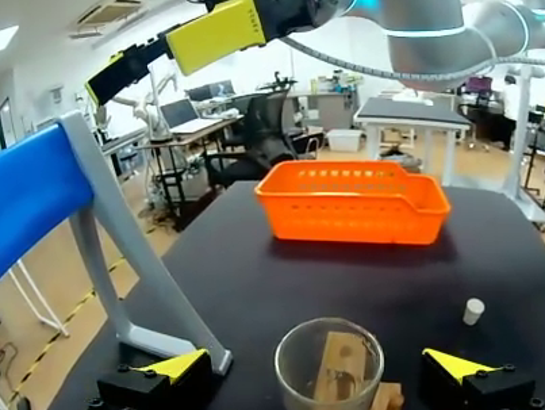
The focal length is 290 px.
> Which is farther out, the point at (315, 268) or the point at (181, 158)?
The point at (181, 158)
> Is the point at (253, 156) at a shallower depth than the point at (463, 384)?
No
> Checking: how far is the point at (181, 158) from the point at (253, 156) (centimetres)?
132.5 cm
